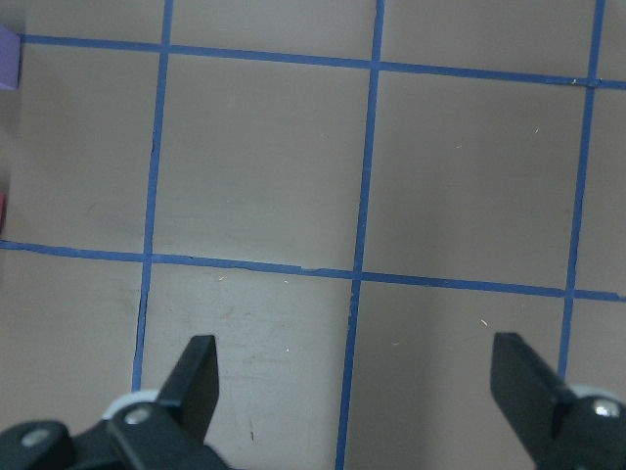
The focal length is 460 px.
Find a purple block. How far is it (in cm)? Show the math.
Position in the image: (10, 39)
Endpoints: (10, 31), (10, 89)
Apparent size = 89 - 31 = 58 px
Actual size ≈ 6.2 cm
Depth = focal length × actual size / apparent size = 460 × 6.2 / 58 = 49.2 cm
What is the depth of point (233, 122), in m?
0.516
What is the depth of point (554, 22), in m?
0.510
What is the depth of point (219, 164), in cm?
51.7
